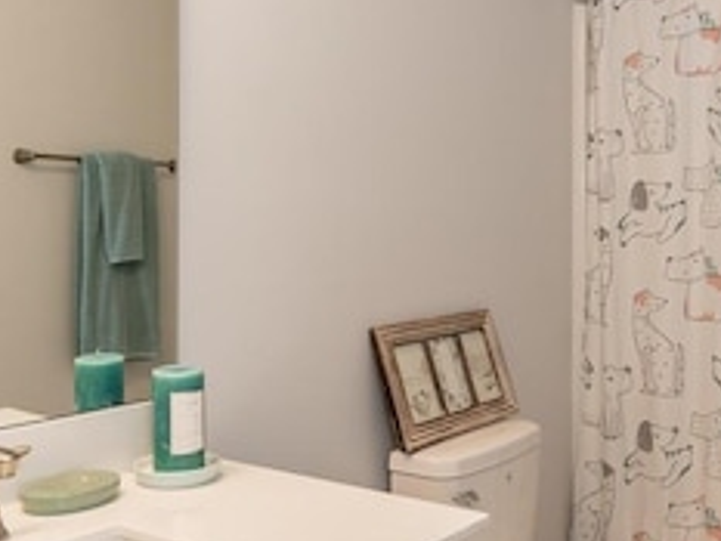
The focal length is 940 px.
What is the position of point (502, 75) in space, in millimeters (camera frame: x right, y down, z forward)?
(353, -479, 2259)

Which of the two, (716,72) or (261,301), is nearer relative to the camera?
(261,301)

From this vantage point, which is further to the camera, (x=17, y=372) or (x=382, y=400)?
(x=382, y=400)

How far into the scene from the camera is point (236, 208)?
5.28 ft

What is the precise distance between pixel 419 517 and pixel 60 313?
23.5 inches

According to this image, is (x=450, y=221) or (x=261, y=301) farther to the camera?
(x=450, y=221)

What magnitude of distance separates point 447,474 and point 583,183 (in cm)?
105

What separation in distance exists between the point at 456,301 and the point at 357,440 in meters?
0.43

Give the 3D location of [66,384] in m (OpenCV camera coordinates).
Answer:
(-0.42, 0.16, 1.40)

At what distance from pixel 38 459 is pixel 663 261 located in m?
1.63

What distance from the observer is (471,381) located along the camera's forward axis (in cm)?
206

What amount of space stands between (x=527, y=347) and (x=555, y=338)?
0.49ft

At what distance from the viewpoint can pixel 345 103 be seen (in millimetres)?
1807

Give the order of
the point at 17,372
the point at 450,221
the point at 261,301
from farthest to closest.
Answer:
the point at 450,221 > the point at 261,301 > the point at 17,372

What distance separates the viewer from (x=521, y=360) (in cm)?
236

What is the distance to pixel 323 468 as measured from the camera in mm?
1795

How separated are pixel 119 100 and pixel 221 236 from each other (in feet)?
0.92

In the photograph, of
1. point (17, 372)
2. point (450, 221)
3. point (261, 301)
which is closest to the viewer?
point (17, 372)

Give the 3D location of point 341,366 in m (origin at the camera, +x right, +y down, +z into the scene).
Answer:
(-0.03, 0.18, 1.83)

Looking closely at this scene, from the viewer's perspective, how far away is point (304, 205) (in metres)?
1.73

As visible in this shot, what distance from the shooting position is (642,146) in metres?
2.41

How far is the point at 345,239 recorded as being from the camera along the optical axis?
1.82m

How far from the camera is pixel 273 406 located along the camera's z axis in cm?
169
